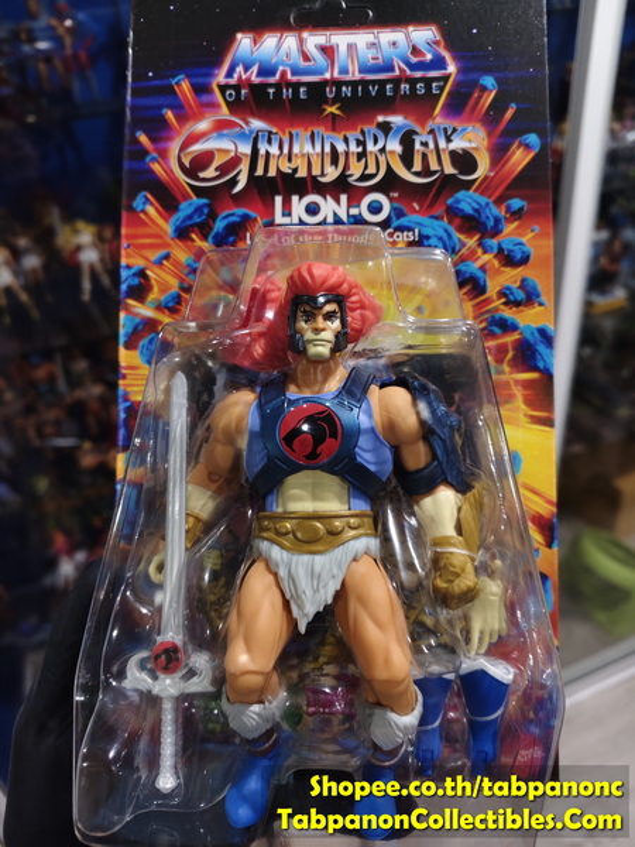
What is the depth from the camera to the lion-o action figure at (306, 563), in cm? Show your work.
Edge pixels: (320, 261), (387, 777)
Physical size parallel to the image plane ~ 14.8 cm
Size in pixels = sqrt((387 - 320)**2 + (777 - 261)**2) = 520 px
Focal length ~ 560 px
Depth = focal length * physical size / size in pixels = 560 * 14.8 / 520 = 15.9 cm
